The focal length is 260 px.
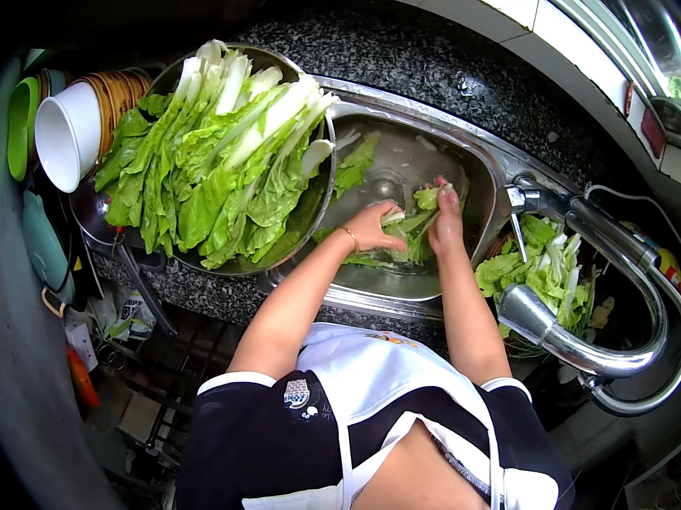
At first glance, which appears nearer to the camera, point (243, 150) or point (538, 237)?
point (243, 150)

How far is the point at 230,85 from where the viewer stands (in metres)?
0.22

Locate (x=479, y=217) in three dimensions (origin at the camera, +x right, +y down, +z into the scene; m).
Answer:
(0.265, -0.076, 0.450)

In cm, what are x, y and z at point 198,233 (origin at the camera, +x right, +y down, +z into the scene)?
(-16.0, -2.5, 26.4)

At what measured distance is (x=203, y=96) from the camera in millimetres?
206

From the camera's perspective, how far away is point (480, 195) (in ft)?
1.41

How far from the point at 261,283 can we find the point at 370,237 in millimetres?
212

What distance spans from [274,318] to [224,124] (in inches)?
9.51

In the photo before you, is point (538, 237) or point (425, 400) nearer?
point (425, 400)

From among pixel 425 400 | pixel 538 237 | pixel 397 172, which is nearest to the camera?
pixel 425 400

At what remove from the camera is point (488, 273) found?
40.9 centimetres

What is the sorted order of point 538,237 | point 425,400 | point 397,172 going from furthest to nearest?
point 397,172 > point 538,237 > point 425,400

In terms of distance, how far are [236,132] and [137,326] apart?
115.0 cm

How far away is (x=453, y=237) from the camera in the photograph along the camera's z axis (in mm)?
415

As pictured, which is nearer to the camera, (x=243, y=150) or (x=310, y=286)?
(x=243, y=150)

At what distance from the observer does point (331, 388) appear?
0.688ft

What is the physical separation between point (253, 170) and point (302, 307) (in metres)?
0.20

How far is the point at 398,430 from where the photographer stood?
0.626 ft

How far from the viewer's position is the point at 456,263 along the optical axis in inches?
16.04

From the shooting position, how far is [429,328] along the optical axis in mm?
506

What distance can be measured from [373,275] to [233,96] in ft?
1.41

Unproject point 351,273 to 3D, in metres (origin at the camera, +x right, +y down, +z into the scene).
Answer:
(0.023, 0.039, 0.544)

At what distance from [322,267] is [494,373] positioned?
0.30 metres
